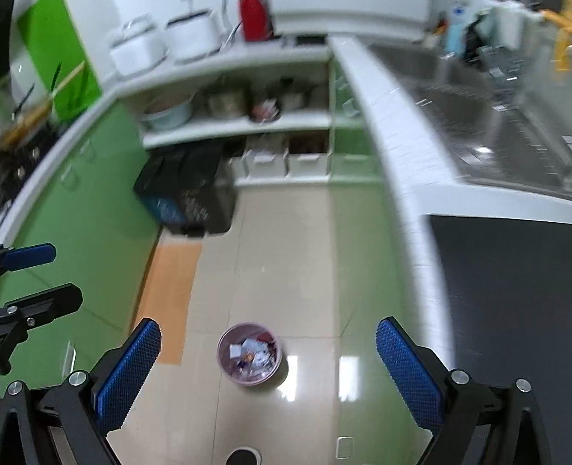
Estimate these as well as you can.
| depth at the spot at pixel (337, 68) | 62.7 cm |
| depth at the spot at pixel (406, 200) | 25.6 cm |
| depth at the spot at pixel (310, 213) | 132.5 cm |
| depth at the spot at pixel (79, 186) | 71.6 cm |
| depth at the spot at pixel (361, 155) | 46.3 cm |
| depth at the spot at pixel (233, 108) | 111.5 cm |
